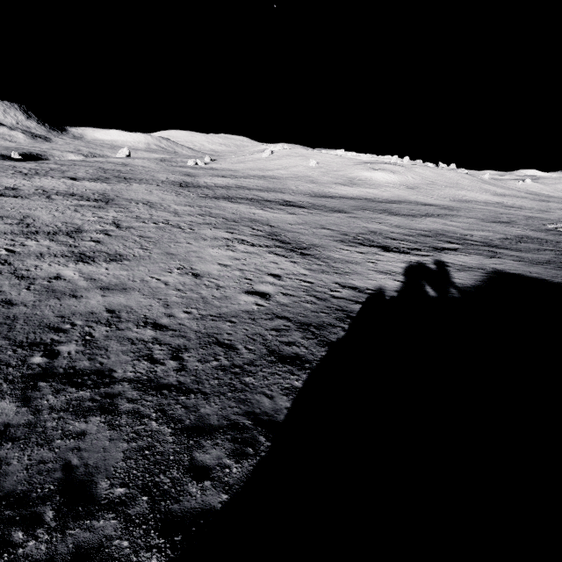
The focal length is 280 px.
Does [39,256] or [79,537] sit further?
[39,256]

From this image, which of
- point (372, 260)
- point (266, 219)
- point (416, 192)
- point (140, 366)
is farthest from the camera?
point (416, 192)

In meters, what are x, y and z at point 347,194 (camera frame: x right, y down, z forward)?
(15.66, -20.43, 66.38)

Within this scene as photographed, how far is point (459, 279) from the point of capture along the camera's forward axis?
19.6m

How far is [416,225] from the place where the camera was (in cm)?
3903

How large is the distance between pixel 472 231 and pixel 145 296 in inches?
1635

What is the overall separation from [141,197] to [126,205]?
7265mm

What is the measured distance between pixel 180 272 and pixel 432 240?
89.9 ft

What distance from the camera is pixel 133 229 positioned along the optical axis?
1006 inches

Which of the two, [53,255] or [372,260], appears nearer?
[53,255]

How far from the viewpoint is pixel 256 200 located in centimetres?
4722

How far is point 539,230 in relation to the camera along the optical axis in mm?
43156

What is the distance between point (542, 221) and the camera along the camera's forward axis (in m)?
52.8

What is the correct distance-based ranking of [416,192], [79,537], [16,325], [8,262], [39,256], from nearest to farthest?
1. [79,537]
2. [16,325]
3. [8,262]
4. [39,256]
5. [416,192]

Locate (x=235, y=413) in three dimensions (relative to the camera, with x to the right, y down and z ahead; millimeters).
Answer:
(-1216, 3553, 7555)

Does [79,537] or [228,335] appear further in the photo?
[228,335]

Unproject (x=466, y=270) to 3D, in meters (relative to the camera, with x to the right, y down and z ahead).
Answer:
(14.48, -0.86, 21.91)

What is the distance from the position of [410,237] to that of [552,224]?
36.4 metres

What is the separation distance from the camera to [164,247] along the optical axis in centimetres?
2188

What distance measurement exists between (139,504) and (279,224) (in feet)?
96.2

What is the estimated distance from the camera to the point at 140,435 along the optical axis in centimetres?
682

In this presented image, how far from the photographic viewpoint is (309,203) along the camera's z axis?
49500 mm

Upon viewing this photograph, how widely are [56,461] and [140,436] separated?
5.46ft
